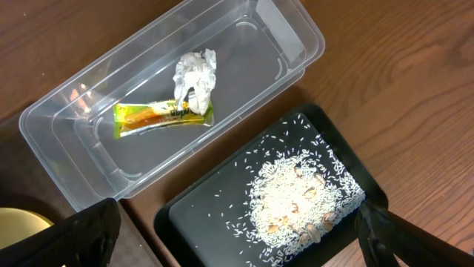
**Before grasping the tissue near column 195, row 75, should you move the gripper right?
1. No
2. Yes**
1.

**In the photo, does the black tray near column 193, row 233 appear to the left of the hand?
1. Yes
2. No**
1.

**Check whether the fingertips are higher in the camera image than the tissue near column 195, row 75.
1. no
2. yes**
1.

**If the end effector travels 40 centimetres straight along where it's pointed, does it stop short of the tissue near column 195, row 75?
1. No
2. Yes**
1.

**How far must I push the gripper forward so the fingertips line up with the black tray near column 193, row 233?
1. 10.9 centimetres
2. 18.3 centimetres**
2.

